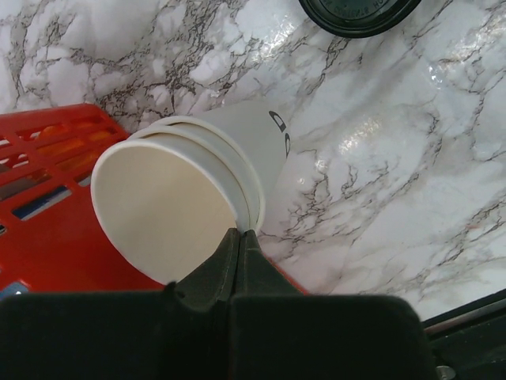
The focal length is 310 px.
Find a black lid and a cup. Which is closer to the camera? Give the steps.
Black lid: at (352, 19), depth ≈ 22.5 cm
Cup: at (188, 178), depth ≈ 19.5 cm
Compare the depths: 19.5 < 22.5
Closer to the camera: cup
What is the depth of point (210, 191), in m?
0.200
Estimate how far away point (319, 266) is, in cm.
35.3
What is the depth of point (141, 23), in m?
0.259
